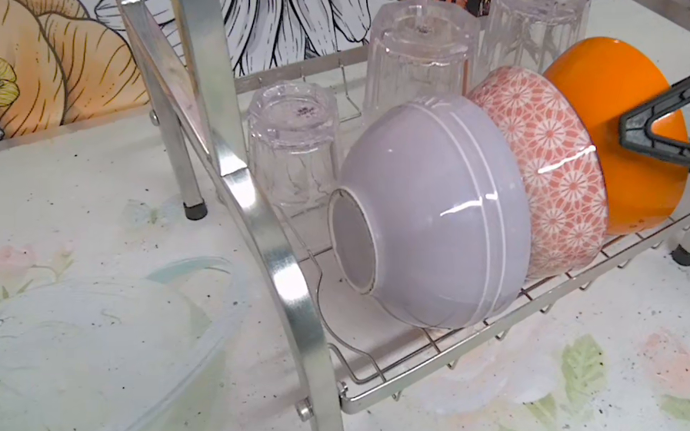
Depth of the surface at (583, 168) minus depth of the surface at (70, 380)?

-0.084 meters.

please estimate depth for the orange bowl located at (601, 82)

0.276 meters.

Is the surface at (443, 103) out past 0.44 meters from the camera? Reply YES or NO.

NO.

